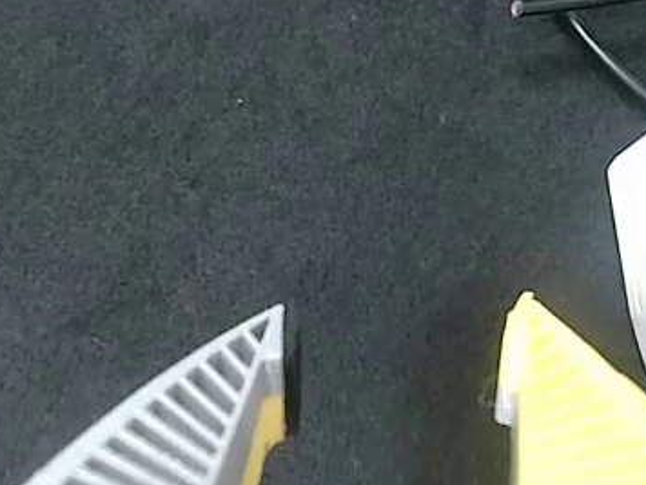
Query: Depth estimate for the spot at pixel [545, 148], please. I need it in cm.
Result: 17.8
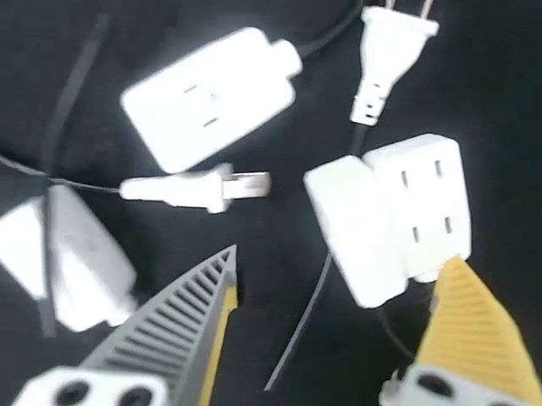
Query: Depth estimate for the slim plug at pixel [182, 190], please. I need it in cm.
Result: 13.4
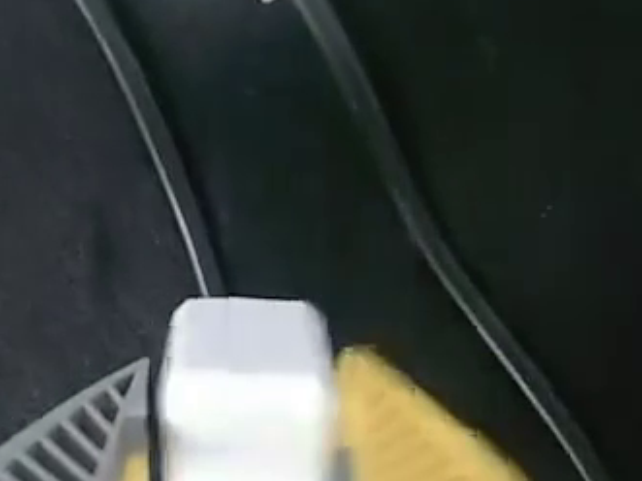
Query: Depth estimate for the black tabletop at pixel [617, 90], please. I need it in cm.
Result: 15.6
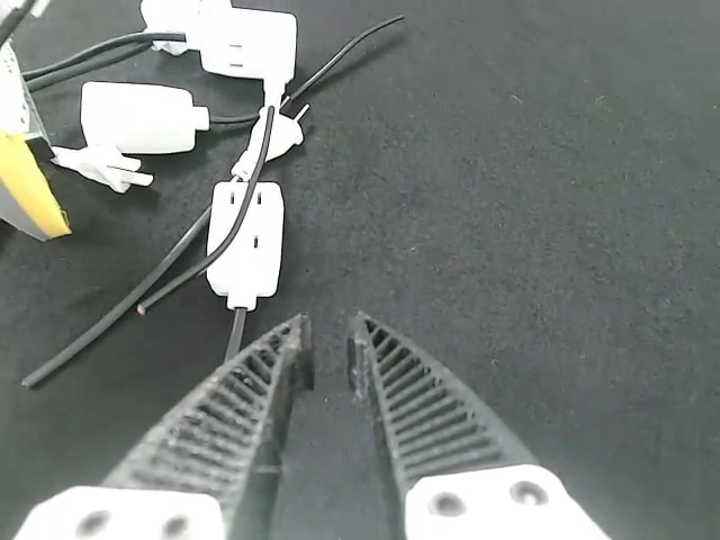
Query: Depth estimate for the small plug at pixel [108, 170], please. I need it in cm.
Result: 23.3
